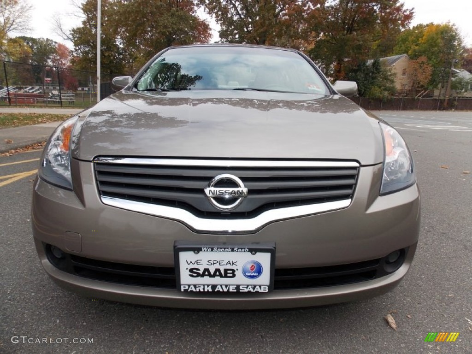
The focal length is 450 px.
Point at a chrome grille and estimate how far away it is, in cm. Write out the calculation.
Location: (199, 174)
Endpoints: (97, 182), (354, 184)
Apparent size = √((354 − 97)² + (184 − 182)²) = 257 px
Physical size ≈ 93.1 cm
Depth = focal length × physical size ÷ apparent size = 450 × 93.1 ÷ 257 = 163.0 cm
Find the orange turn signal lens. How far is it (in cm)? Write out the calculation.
Location: (66, 137)
Endpoints: (64, 151), (68, 124)
Apparent size = √((68 − 64)² + (151 − 124)²) = 27 px
Physical size ≈ 11.1 cm
Depth = focal length × physical size ÷ apparent size = 450 × 11.1 ÷ 27 = 185.0 cm
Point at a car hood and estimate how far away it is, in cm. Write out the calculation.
Location: (228, 126)
Endpoints: (79, 123), (379, 128)
Apparent size = √((379 − 79)² + (128 − 123)²) = 300 px
Physical size ≈ 119.9 cm
Depth = focal length × physical size ÷ apparent size = 450 × 119.9 ÷ 300 = 179.8 cm
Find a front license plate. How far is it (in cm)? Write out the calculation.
Location: (224, 268)
Endpoints: (175, 267), (273, 268)
Apparent size = √((273 − 175)² + (268 − 267)²) = 98 px
Physical size ≈ 34.1 cm
Depth = focal length × physical size ÷ apparent size = 450 × 34.1 ÷ 98 = 156.6 cm
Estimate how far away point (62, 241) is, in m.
1.635
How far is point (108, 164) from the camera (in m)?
1.654
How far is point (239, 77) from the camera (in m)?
2.673
